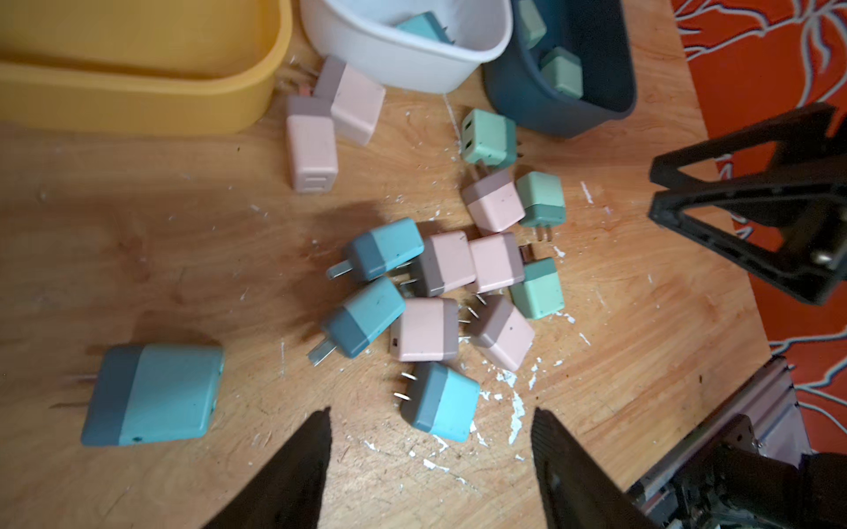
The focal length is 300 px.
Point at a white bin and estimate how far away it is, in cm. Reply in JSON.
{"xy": [351, 30], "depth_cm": 18.5}
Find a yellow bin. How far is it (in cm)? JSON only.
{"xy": [148, 67], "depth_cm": 17.8}
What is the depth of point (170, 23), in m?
0.187
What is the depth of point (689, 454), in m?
0.359
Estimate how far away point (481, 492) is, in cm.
23.1
